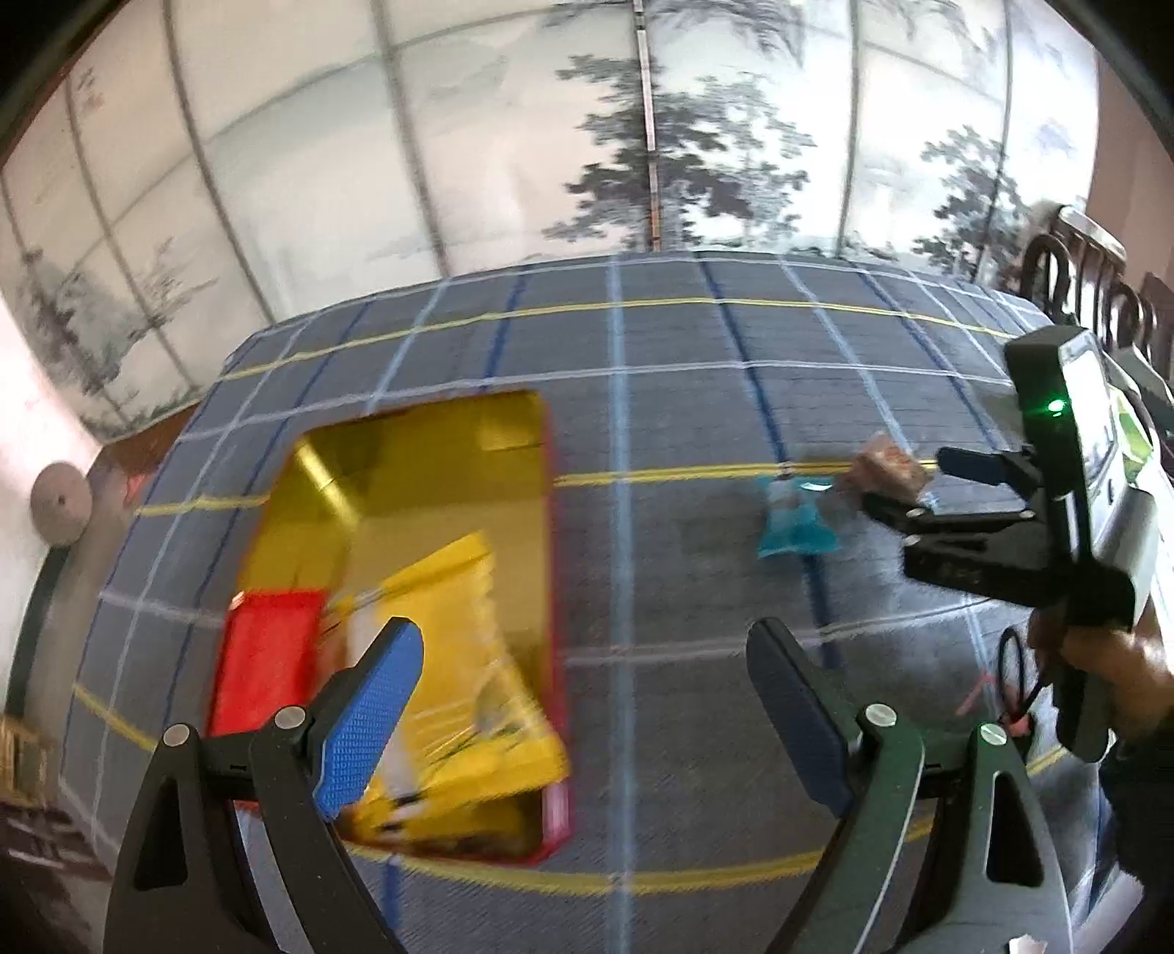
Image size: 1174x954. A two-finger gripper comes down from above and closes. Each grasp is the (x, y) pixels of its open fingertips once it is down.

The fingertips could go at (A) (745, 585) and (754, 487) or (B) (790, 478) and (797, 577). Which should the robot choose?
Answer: B

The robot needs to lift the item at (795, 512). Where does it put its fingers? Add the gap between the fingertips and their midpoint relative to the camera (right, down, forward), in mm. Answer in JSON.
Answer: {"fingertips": [[743, 517], [842, 528]], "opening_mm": 59, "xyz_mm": [114, 13, 228]}

